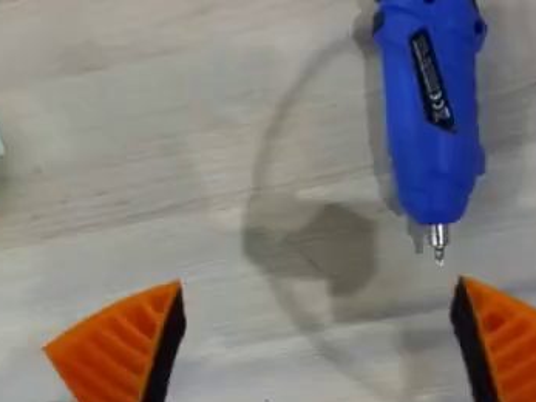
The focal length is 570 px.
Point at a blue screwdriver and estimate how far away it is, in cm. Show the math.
Position in the image: (428, 31)
Opposite edges: (386, 132), (478, 132)
Apparent size = 478 - 386 = 92 px
Actual size ≈ 4.5 cm
Depth = focal length × actual size / apparent size = 570 × 4.5 / 92 = 27.9 cm
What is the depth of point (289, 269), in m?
0.348
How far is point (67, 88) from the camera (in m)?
0.333
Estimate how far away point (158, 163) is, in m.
0.339
